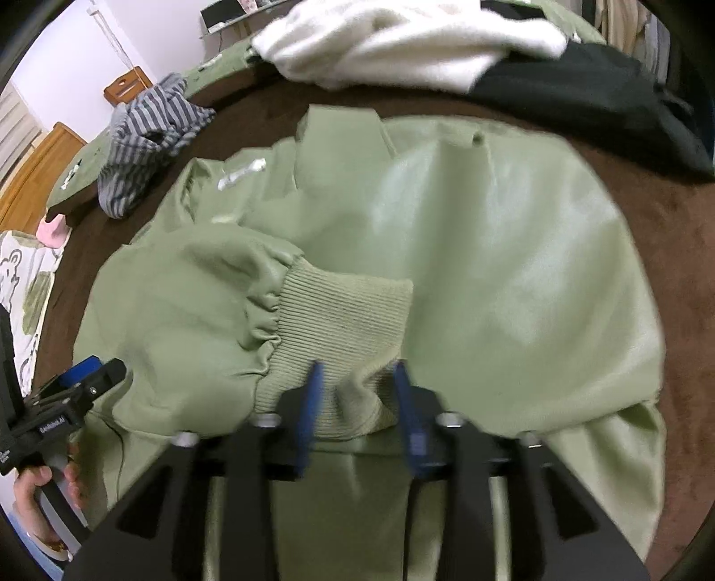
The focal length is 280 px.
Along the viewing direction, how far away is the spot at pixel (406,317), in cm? Close to 12.2 centimetres.
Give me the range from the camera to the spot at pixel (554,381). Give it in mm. 98 millimetres.
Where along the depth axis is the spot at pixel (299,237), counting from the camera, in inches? It's 5.8 inches away.
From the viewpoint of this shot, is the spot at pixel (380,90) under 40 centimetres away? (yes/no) Yes
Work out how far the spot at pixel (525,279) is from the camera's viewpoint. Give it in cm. The depth is 11.9 centimetres.
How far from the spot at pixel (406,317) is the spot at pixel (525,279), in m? Roughly 0.066 metres.
